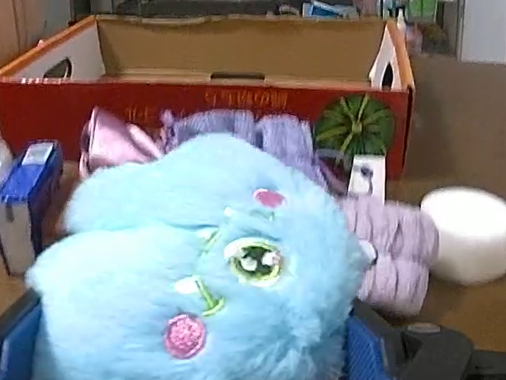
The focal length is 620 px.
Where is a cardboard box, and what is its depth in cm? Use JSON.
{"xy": [219, 58], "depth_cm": 64.6}
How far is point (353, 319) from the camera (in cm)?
11.5
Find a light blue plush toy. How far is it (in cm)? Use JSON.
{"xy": [200, 286], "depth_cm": 11.7}
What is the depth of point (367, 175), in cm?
32.9
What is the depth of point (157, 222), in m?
0.135
